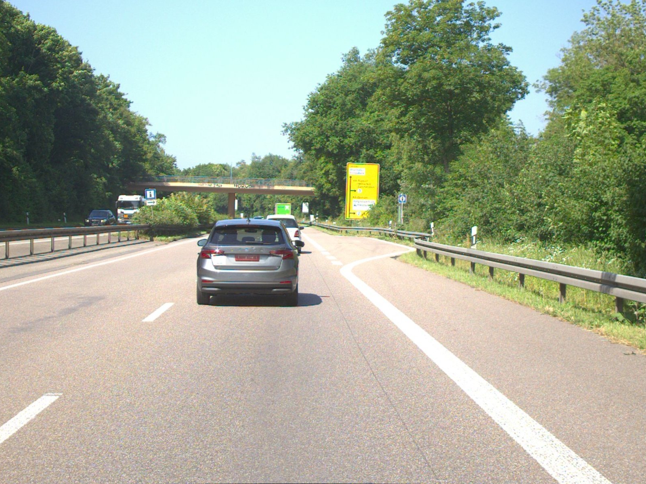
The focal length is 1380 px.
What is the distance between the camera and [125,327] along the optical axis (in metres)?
18.7

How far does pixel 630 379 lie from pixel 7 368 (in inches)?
239

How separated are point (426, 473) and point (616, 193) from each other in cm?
1970

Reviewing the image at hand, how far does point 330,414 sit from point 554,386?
9.37ft

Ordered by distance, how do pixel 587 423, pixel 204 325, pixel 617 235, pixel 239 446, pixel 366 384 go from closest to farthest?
1. pixel 239 446
2. pixel 587 423
3. pixel 366 384
4. pixel 204 325
5. pixel 617 235

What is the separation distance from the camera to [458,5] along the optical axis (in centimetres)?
6967

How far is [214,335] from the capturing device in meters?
17.5

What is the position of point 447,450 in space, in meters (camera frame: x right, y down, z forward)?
(0.82, 1.37, 9.15)

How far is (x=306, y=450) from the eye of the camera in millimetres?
9130

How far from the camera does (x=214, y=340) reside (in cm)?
1691

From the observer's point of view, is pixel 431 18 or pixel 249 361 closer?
pixel 249 361

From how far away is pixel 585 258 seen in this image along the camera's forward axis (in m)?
25.9

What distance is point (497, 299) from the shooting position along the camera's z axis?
25899 mm

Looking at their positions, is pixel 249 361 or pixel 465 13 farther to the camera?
pixel 465 13

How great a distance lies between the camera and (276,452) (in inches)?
354

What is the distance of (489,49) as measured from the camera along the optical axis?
6812 cm

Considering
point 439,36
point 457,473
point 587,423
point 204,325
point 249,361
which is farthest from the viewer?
point 439,36

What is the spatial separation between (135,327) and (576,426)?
9.47 m

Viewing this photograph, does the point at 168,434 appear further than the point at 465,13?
No

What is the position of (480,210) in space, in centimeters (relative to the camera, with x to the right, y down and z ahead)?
(528, -106, 4651)

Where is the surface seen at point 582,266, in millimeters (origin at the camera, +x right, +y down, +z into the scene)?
(4656, 442, 24934)

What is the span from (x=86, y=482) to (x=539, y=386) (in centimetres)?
576

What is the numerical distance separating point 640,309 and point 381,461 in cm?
1149
